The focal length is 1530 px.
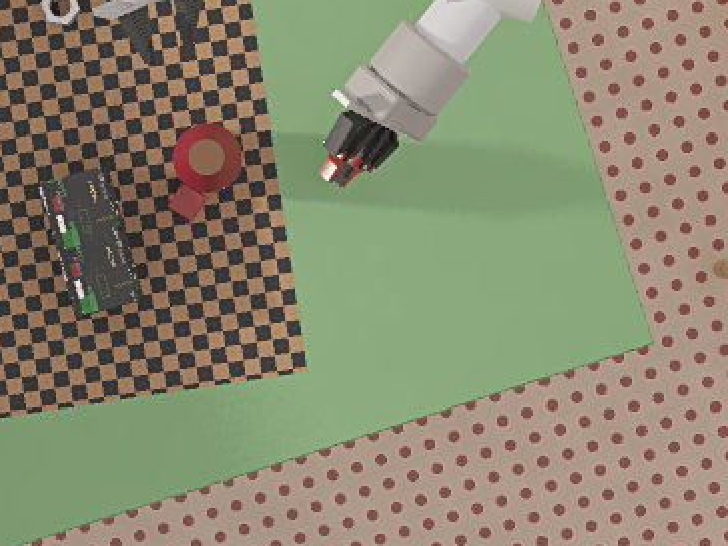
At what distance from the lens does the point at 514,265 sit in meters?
1.482

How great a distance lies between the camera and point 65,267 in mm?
1381

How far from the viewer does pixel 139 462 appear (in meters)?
1.465

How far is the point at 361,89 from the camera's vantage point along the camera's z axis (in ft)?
3.980

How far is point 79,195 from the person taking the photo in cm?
137.8

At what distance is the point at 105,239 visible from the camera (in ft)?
4.535

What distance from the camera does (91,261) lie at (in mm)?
1382
